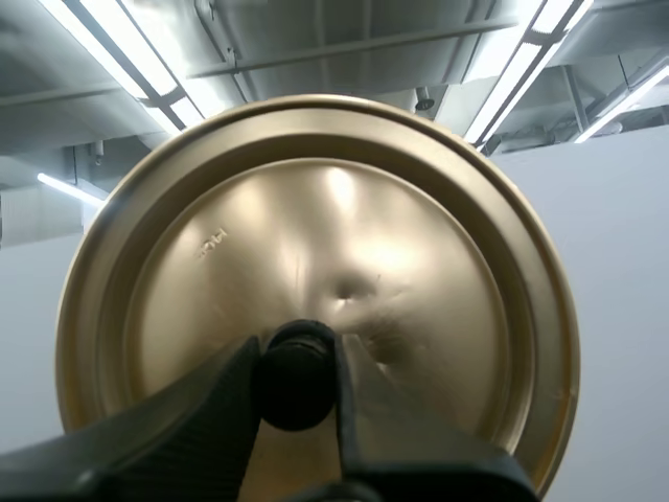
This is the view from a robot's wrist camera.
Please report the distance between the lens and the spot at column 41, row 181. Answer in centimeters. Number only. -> 347.2
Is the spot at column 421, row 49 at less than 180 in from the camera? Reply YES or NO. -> YES
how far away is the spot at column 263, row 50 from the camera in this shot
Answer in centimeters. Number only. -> 194.0
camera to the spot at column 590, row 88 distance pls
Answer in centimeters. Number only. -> 336.3
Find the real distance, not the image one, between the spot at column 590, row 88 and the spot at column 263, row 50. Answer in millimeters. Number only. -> 2858
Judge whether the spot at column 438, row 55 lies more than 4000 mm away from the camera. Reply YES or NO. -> NO
